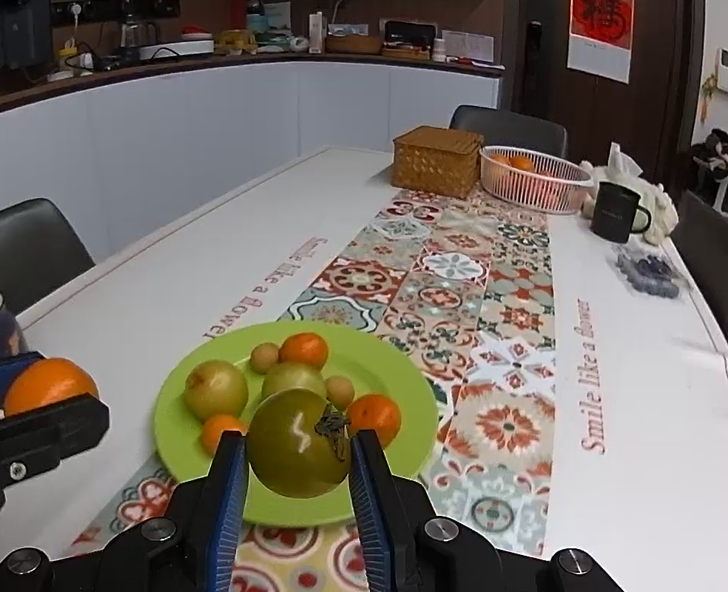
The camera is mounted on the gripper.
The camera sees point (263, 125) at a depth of 174.4 centimeters.
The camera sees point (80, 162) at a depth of 97.3 centimeters.
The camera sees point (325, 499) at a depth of 27.3 centimeters.
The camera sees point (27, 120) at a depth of 78.5 centimeters.
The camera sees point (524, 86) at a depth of 204.0 centimeters.
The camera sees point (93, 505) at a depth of 25.6 centimeters.
